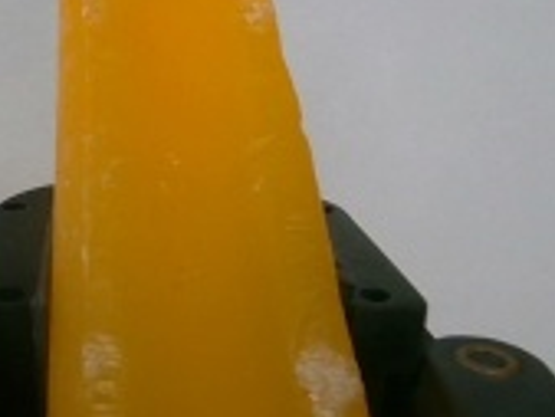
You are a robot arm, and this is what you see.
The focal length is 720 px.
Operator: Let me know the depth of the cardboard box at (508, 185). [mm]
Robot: No cardboard box visible.
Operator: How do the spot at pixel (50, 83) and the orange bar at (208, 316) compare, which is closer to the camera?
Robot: orange bar at (208, 316)
